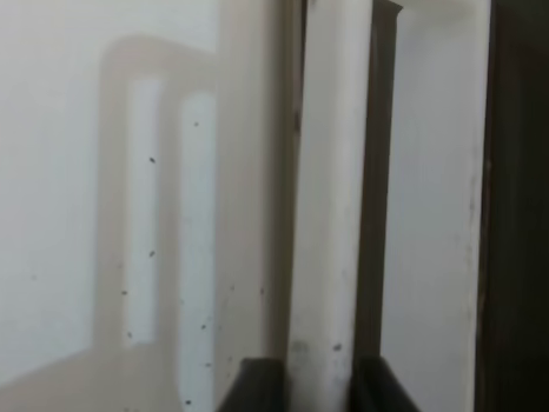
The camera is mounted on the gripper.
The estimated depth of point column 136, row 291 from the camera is 14.6 centimeters.
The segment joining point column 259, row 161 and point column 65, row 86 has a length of 4.8 centimeters.
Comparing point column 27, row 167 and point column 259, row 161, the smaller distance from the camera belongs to point column 27, row 167.
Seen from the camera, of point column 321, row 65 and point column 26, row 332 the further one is point column 26, row 332.
